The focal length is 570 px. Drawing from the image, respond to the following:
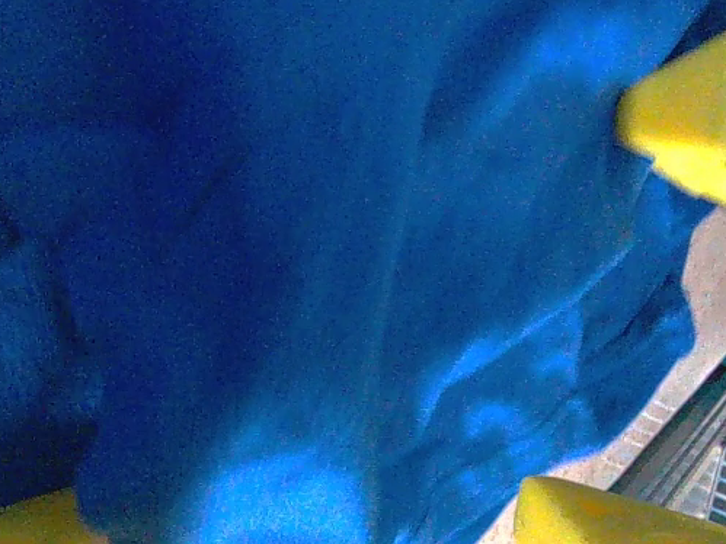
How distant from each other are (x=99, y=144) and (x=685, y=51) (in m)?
0.188

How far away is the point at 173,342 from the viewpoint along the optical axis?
8.4cm

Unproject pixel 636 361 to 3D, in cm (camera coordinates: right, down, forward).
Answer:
(11.2, 3.7, 23.8)

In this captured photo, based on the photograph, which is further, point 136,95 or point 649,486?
point 649,486

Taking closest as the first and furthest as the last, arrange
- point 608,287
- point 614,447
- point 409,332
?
point 409,332 → point 608,287 → point 614,447

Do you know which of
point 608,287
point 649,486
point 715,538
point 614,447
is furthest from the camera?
point 649,486

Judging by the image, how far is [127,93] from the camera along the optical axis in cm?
8.0

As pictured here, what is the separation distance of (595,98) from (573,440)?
115mm

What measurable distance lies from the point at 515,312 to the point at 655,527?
7.7 cm

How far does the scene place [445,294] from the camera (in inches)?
5.24

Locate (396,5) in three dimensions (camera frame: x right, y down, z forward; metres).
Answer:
(0.005, -0.045, 0.097)

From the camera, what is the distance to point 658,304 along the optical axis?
0.245 meters

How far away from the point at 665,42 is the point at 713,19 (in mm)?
40

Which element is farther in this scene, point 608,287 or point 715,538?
point 608,287

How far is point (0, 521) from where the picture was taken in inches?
2.70

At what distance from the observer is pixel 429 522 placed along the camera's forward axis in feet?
0.495

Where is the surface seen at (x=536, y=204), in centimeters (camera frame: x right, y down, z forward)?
(4.4, -1.7, 14.9)

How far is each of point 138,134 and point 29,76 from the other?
1.6 cm

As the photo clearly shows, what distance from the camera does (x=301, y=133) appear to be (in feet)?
0.294

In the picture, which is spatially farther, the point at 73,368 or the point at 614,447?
the point at 614,447

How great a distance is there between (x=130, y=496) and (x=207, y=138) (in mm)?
54

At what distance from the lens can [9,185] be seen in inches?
2.82

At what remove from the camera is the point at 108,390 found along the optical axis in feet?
0.267
